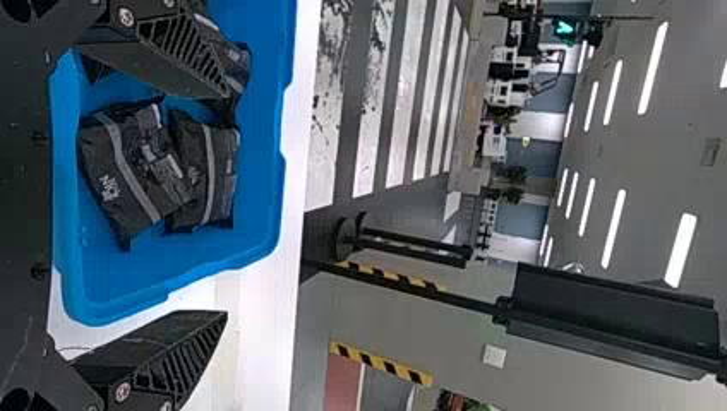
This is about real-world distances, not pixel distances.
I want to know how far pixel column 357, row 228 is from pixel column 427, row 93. 6.9 feet
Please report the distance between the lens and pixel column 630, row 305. 4.8 feet
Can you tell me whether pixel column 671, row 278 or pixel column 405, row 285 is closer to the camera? Pixel column 405, row 285
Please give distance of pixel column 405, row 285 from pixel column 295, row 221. 3.9 feet
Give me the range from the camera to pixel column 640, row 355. 4.9 feet
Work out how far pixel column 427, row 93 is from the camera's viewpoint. 13.9 feet
